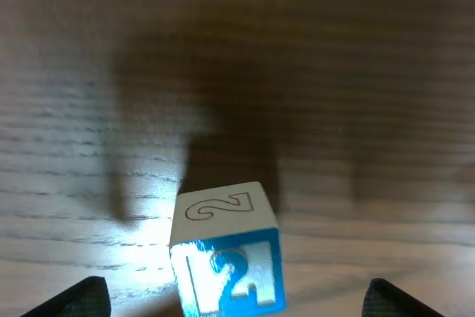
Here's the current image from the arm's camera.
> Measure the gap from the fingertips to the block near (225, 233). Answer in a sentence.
From the fingertips, the distance to the block near (225, 233) comes to 2.3cm.
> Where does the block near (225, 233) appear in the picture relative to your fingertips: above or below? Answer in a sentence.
In the picture, the block near (225, 233) is above the fingertips.
